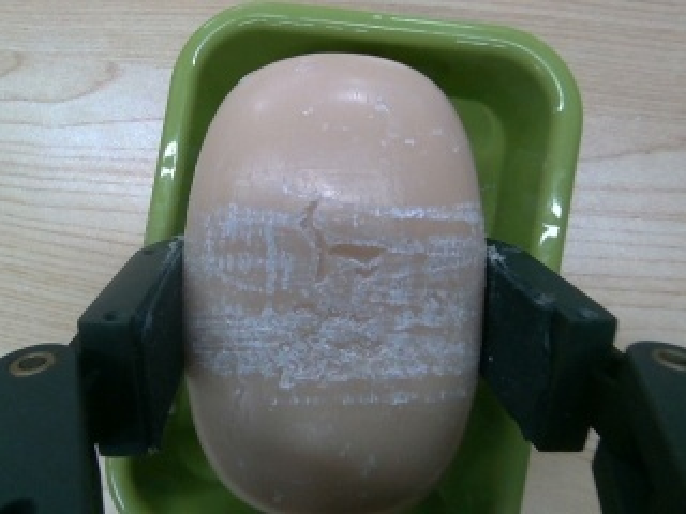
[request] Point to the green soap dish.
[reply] [554, 129]
